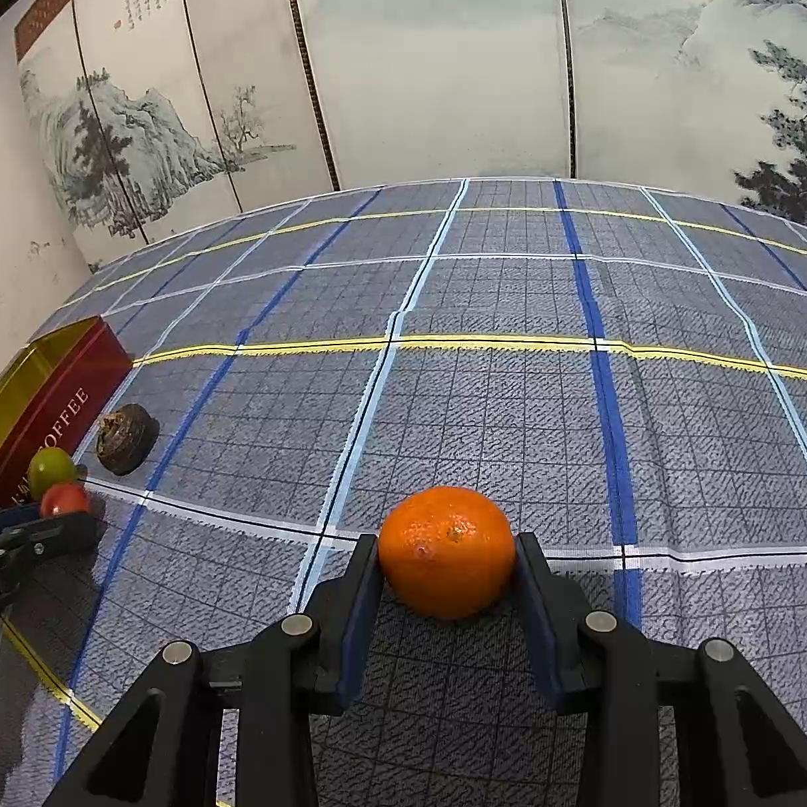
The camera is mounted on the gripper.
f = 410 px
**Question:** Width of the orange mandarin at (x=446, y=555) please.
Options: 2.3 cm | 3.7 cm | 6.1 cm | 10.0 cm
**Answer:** 3.7 cm

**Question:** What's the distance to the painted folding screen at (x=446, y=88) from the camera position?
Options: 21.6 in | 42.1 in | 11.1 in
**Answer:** 21.6 in

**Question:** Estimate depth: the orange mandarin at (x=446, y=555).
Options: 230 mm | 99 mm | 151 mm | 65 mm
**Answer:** 99 mm

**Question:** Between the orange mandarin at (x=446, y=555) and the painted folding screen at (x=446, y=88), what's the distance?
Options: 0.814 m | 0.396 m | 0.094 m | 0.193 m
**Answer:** 0.814 m

